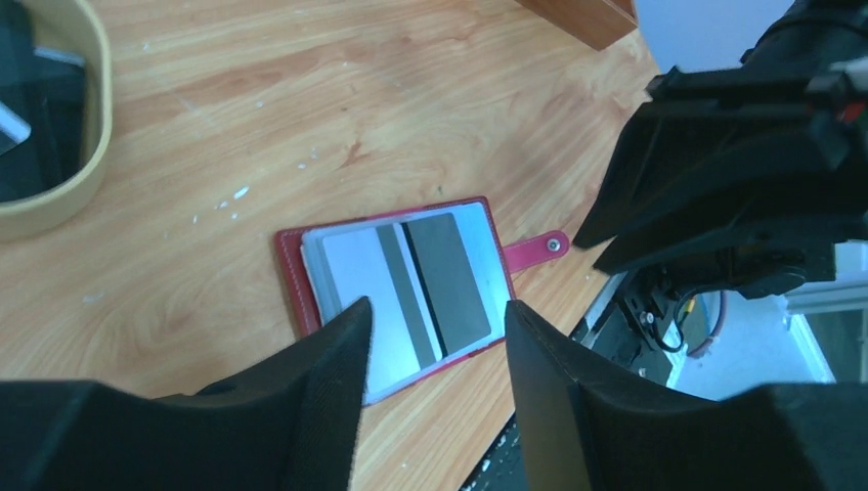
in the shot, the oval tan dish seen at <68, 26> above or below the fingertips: Above.
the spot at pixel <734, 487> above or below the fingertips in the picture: Below.
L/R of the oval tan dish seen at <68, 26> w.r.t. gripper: Left.
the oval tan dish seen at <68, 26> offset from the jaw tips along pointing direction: 98 millimeters.
